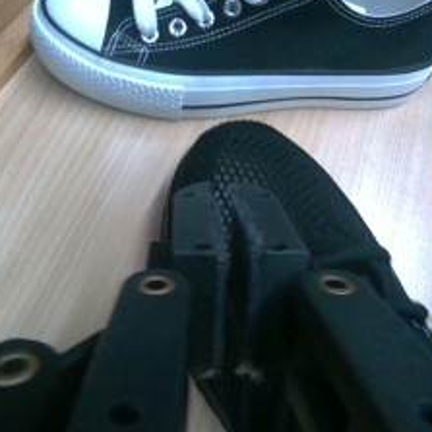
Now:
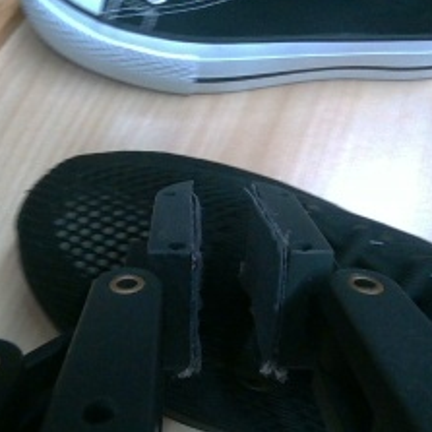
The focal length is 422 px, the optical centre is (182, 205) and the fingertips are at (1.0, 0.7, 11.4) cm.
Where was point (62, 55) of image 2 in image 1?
[66, 85]
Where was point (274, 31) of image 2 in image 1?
[249, 66]
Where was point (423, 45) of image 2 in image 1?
[377, 79]
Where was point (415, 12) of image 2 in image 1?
[368, 51]
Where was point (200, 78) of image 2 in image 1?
[186, 105]
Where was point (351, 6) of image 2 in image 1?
[314, 46]
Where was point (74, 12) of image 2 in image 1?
[78, 48]
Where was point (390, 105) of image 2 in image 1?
[350, 130]
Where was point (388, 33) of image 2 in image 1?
[347, 69]
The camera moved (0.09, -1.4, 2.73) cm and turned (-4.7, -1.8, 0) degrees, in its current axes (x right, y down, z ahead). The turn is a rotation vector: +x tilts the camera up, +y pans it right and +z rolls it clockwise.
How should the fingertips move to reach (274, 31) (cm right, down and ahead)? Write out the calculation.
In image 1: (249, 66)
Lens distortion: small
Corrected for the turn = (249, 66) rotated by (4.7, 1.8, 0) degrees = (265, 26)
Shift in x = 265 - 274 = -9 px, too small to triangulate
Depth by eye ≈ 20.2 cm
Right of the camera = (x - centre x) · depth / focal length = (274 - 182) · 20.2 / 422 = 4.4 cm
Down from the camera = (y - centre y) · depth / focal length = (31 - 205) · 20.2 / 422 = -8.3 cm
Offset = (right, down, depth) - fingertips = (4.4, -8.3, 20.2) - (1.0, 0.7, 11.4) = (3.4, -9.0, 8.8) cm
Between the fingers? no
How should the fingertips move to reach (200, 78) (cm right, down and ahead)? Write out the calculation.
In image 1: (186, 105)
Lens distortion: small
Corrected for the turn = (186, 105) rotated by (4.7, 1.8, 0) degrees = (200, 68)
Shift in y = 68 - 78 = -10 px
Pixels from centre = 68 - 205 = -137 px
Depth = (focal length · move down - pixels from centre · move ahead) / shift = (422 · (-1.4) - (-137) · 2.73) / (-10) = (-590.8 - (-374.01)) / (-10) = -216.79 / (-10) = 21.7 cm
Right of the camera = (x - centre x) · depth / focal length = (200 - 182) · 21.7 / 422 = 0.9 cm
Down from the camera = (y - centre y) · depth / focal length = (78 - 205) · 21.7 / 422 = -6.5 cm
Offset = (right, down, depth) - fingertips = (0.9, -6.5, 21.7) - (1.0, 0.7, 11.4) = (-0.1, -7.2, 10.3) cm
Between the fingers? no
